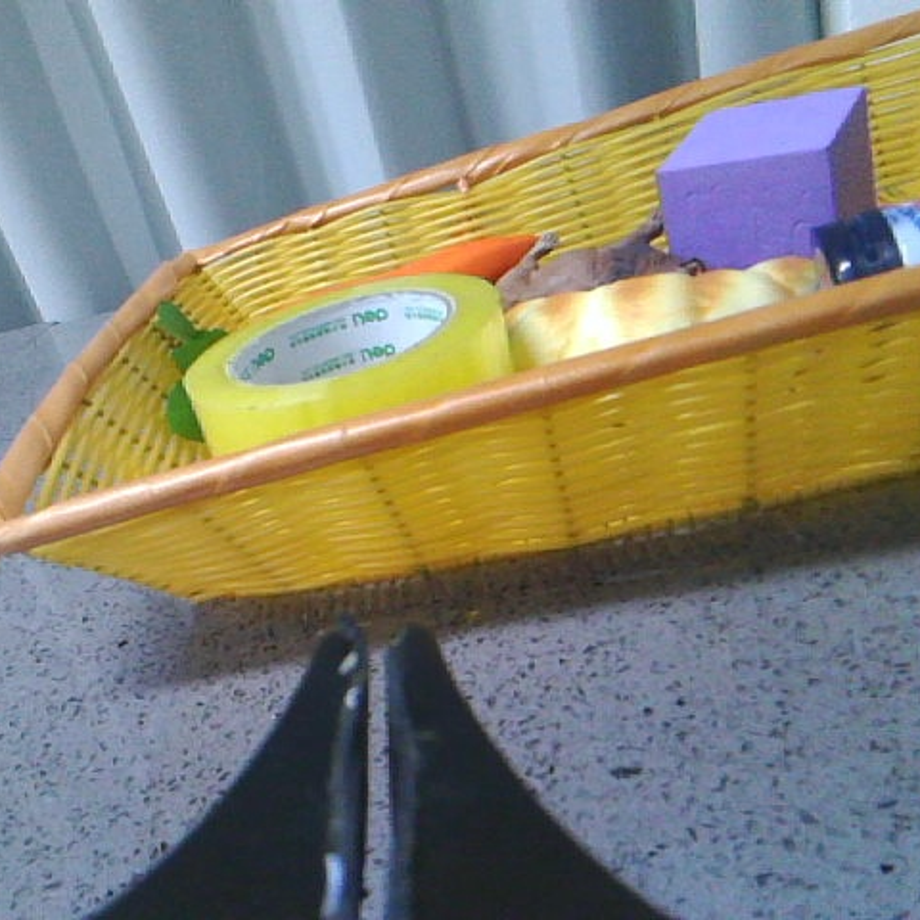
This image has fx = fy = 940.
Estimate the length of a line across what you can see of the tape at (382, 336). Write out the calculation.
Physical span ≈ 10.5 cm
Edges: (190, 398), (500, 311)
Span in pixels = √((500 − 190)² + (398 − 311)²) = 322 px
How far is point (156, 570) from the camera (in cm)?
26.5
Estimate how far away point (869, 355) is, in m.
0.206
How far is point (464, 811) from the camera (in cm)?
7.4
